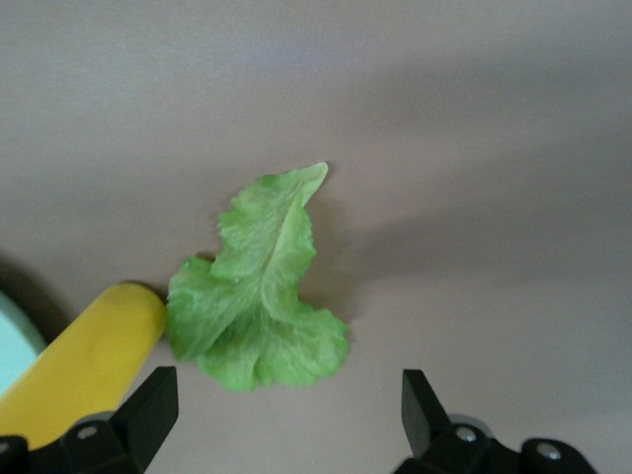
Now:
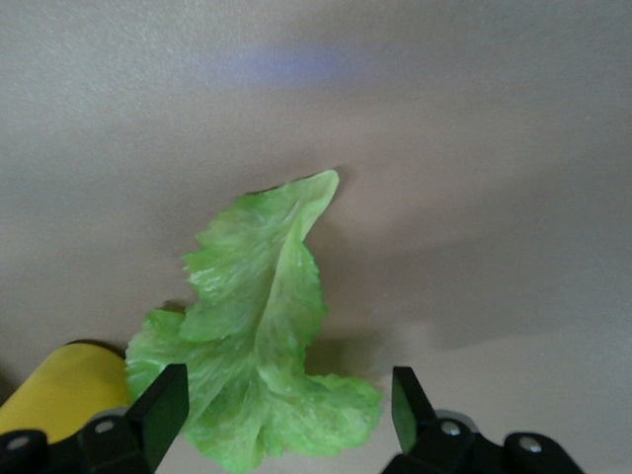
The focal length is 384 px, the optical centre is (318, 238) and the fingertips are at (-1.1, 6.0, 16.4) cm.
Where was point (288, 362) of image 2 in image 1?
[286, 294]
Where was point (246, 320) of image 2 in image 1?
[257, 265]
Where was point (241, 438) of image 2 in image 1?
[244, 362]
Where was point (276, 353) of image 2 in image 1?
[278, 287]
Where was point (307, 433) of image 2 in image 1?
[293, 361]
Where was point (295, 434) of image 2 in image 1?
[284, 362]
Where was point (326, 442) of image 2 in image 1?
[306, 370]
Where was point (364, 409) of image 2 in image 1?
[337, 343]
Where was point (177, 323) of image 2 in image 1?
[207, 265]
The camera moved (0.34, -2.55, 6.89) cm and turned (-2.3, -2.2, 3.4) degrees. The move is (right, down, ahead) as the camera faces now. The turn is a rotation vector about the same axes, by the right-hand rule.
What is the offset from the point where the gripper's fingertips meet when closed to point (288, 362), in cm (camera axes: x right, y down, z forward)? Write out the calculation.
Match in image 1: (286, 294)
Lens distortion: small
With the camera's turn undone = (286, 294) rotated by (2.3, 2.2, -3.4) degrees = (304, 280)
Disparity in y = 280 - 362 = -82 px
Pixels from centre = 280 - 238 = 42 px
Depth = (focal length * move down - pixels from centre * move ahead) / disparity = (384 * (-2.55) - 42 * 6.89) / (-82) = (-979.2 - 289.38) / (-82) = -1268.58 / (-82) = 15.5 cm
Right of the camera = (x - centre x) * depth / focal length = (288 - 318) * 15.5 / 384 = -1.2 cm
Down from the camera = (y - centre y) * depth / focal length = (362 - 238) * 15.5 / 384 = 5.0 cm
From the fingertips = (right, down, depth) - fingertips = (-1.2, 5.0, 15.5) - (-1.1, 6.0, 16.4) = (-0.1, -1.0, -0.9) cm
Is that point where the fingertips would close? maybe
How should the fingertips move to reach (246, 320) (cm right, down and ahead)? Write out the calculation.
Match in image 1: (257, 265)
Lens distortion: small
With the camera's turn undone = (257, 265) rotated by (2.3, 2.2, -3.4) degrees = (273, 253)
Disparity in y = 253 - 320 = -67 px
Pixels from centre = 253 - 238 = 15 px
Depth = (focal length * move down - pixels from centre * move ahead) / disparity = (384 * (-2.55) - 15 * 6.89) / (-67) = (-979.2 - 103.35) / (-67) = -1082.55 / (-67) = 16.2 cm
Right of the camera = (x - centre x) * depth / focal length = (246 - 318) * 16.2 / 384 = -3.0 cm
Down from the camera = (y - centre y) * depth / focal length = (320 - 238) * 16.2 / 384 = 3.5 cm
From the fingertips = (right, down, depth) - fingertips = (-3.0, 3.5, 16.2) - (-1.1, 6.0, 16.4) = (-1.9, -2.5, -0.2) cm
Is that point where the fingertips would close? no
